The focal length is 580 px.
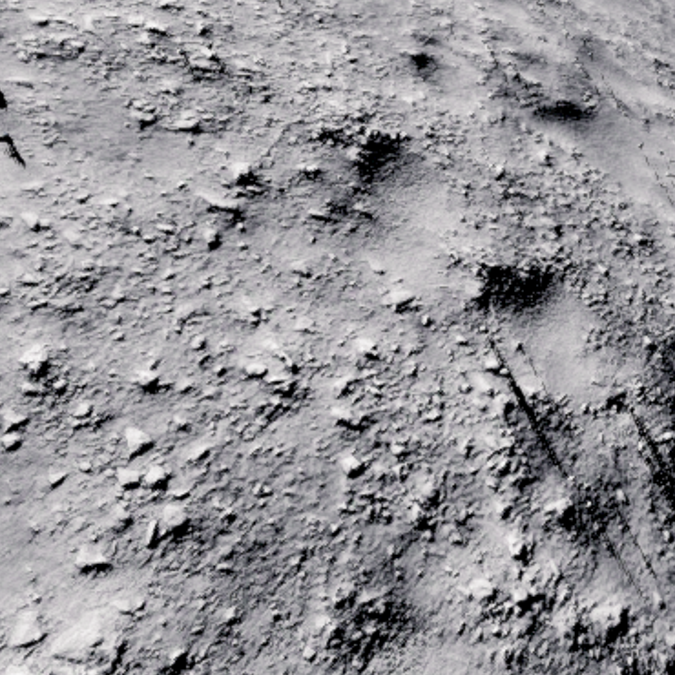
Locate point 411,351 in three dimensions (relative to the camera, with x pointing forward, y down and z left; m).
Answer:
(2.55, 0.06, -0.33)

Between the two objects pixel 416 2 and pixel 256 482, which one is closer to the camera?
pixel 256 482

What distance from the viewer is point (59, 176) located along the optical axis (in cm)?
235

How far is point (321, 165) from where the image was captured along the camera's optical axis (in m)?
3.03

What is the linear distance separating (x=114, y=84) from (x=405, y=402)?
1988 millimetres

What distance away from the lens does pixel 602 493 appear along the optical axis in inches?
99.2

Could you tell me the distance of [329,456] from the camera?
83.1 inches

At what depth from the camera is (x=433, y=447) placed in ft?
7.58

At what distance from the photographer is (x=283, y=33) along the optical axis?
11.8ft

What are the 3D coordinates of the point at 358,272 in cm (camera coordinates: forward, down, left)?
(270, -30, -10)

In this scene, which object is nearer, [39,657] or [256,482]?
[39,657]

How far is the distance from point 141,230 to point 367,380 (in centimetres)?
109

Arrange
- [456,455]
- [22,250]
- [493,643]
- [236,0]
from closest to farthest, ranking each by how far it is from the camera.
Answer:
[493,643] < [22,250] < [456,455] < [236,0]

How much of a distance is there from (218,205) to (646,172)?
146 inches

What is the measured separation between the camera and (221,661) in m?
1.63

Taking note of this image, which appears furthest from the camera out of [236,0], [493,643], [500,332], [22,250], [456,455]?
[236,0]

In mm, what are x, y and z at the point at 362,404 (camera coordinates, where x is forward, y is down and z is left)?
(2296, 265, -99)

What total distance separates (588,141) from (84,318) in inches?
159

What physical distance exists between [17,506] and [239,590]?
678mm

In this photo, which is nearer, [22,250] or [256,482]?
[256,482]

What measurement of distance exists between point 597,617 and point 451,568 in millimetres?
622

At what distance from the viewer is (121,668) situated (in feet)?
5.03

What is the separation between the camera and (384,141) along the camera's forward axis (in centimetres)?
337
